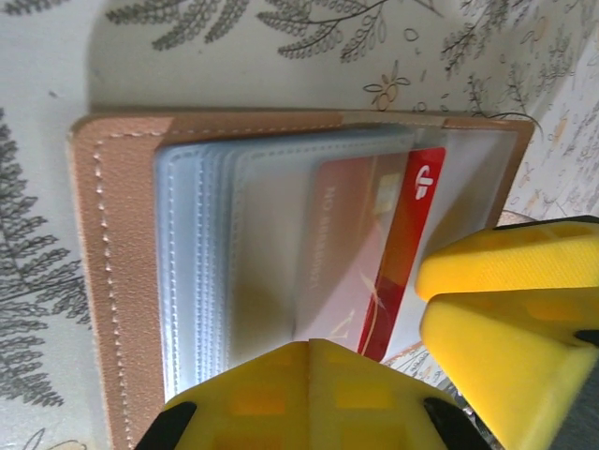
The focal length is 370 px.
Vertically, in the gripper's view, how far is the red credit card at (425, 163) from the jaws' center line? In gripper coordinates, the vertical delta from the gripper's pointing axis to the red credit card at (425, 163) is 4.1 centimeters up.
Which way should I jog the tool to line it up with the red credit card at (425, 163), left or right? The red credit card at (425, 163) lies to the gripper's right.
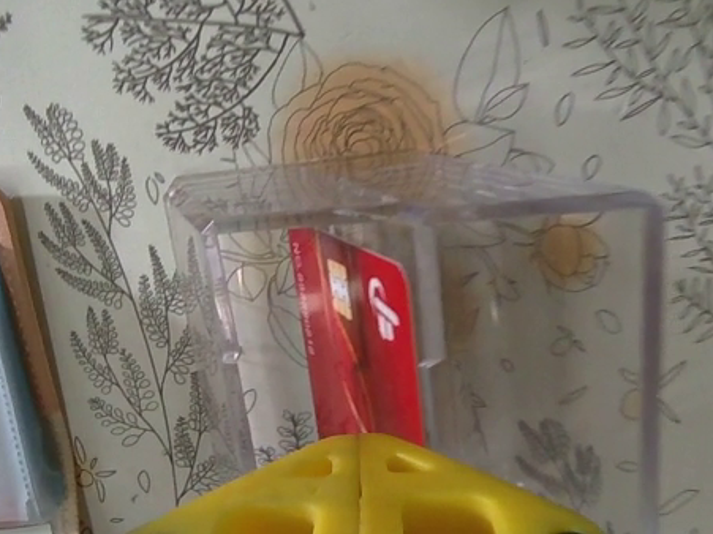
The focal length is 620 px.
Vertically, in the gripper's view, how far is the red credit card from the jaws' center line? In gripper coordinates, the vertical delta from the gripper's pointing axis to the red credit card is 1.5 centimeters up.
